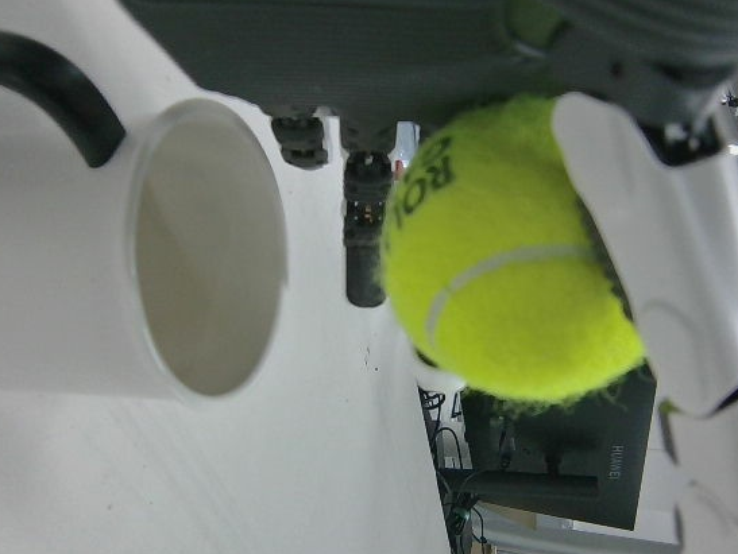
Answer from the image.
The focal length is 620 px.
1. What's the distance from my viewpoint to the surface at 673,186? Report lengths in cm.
7.8 cm.
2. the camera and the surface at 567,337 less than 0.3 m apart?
Yes.
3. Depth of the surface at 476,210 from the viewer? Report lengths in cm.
10.8 cm.
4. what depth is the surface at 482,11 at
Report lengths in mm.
80 mm.
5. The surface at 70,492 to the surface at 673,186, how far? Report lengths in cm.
27.5 cm.
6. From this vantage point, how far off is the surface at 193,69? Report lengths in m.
0.096 m.
